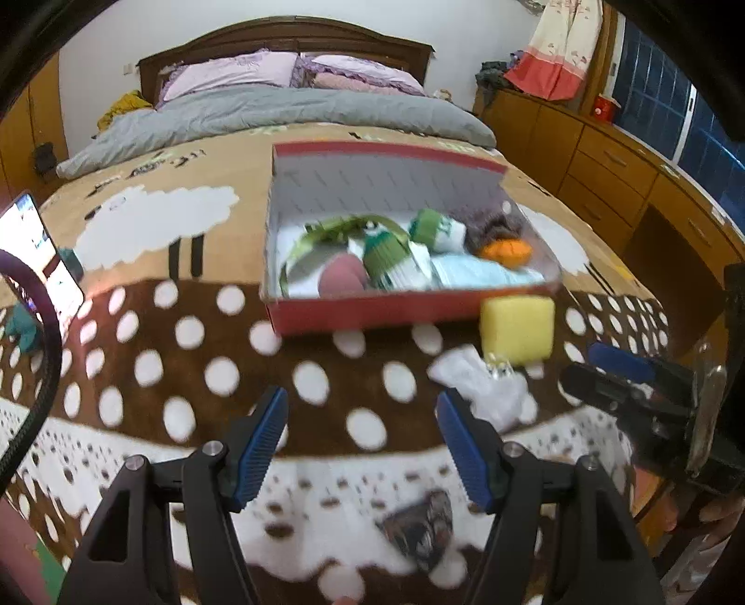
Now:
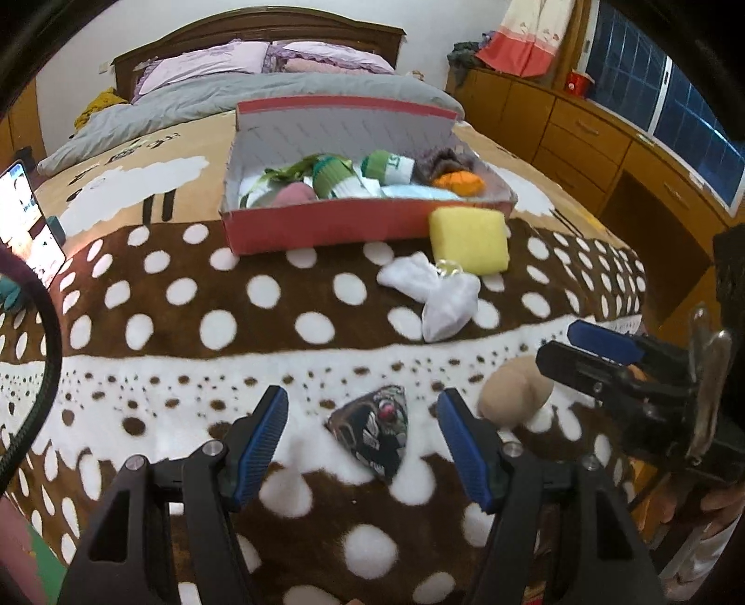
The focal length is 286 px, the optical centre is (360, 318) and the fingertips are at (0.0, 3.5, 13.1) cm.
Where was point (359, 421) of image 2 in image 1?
[413, 535]
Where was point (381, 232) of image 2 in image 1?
[431, 316]
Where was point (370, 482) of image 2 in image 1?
[414, 573]
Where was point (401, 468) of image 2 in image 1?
[441, 560]
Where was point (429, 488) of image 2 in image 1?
[461, 574]
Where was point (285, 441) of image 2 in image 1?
[341, 541]
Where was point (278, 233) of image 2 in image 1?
[325, 319]
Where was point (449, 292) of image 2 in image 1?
[498, 396]
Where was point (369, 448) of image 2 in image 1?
[420, 554]
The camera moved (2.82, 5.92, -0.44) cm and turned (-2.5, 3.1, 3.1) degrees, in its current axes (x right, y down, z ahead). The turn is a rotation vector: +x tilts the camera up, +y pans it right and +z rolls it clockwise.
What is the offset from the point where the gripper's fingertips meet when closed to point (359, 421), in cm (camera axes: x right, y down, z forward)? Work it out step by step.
Match in image 1: (413, 535)
Lens distortion: too large to triangulate
Depth by eye ≈ 12.8 cm
Right of the camera ≈ 0.0 cm
Down from the camera ≈ 4.8 cm
From the fingertips = (right, down, depth) - fingertips = (0.0, 4.8, 12.8) - (0.0, 3.5, 13.1) = (0.0, 1.3, -0.3) cm
Would the fingertips close on that exact spot? maybe
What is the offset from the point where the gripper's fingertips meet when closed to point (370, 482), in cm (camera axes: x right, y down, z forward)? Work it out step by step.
Match in image 1: (414, 573)
Lens distortion: too large to triangulate
Depth by eye ≈ 13.0 cm
Right of the camera ≈ 0.5 cm
Down from the camera ≈ 8.5 cm
From the fingertips = (right, down, depth) - fingertips = (0.5, 8.5, 13.0) - (0.0, 3.5, 13.1) = (0.5, 5.0, -0.1) cm
Would the fingertips close on that exact spot? no
